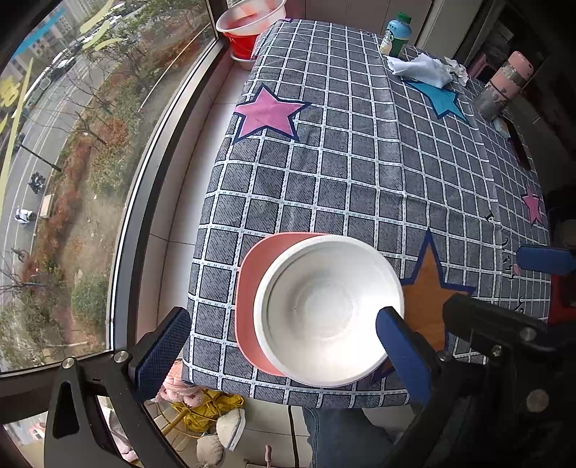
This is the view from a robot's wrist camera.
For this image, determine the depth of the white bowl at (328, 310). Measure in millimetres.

195 mm

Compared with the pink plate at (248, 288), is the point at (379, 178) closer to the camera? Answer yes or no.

no

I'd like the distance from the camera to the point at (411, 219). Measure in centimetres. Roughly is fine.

24 cm

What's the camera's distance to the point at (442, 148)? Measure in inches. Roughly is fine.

10 in

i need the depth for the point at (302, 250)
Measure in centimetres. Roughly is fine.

17 cm

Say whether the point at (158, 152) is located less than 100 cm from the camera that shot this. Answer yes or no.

yes

